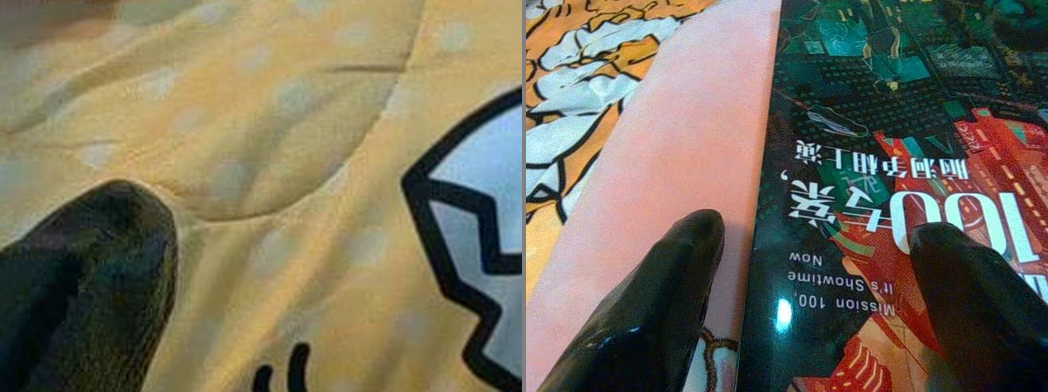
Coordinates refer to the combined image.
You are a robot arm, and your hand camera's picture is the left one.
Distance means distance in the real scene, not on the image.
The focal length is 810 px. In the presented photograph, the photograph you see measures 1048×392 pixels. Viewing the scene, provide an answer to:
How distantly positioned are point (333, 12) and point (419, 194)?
0.066 metres

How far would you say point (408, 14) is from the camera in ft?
0.798

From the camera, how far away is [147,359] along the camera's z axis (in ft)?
0.343

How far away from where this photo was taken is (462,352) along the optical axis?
0.718 feet

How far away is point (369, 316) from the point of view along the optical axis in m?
0.219

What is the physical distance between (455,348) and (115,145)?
11.1 centimetres

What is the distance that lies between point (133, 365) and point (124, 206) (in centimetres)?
1.8

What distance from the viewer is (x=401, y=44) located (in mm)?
238

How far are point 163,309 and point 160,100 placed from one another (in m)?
0.140

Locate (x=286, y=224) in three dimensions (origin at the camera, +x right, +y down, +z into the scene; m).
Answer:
(0.008, 0.008, 0.222)

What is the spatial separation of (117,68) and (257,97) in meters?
0.046

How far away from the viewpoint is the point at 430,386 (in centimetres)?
22.1

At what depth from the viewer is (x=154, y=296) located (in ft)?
0.341

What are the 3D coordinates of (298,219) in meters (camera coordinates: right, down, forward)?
(0.011, 0.007, 0.222)

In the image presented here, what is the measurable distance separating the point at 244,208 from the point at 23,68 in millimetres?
87

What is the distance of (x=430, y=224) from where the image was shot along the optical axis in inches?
8.58

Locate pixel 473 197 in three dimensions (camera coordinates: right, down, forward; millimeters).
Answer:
(58, 1, 217)

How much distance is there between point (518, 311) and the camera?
0.706 ft
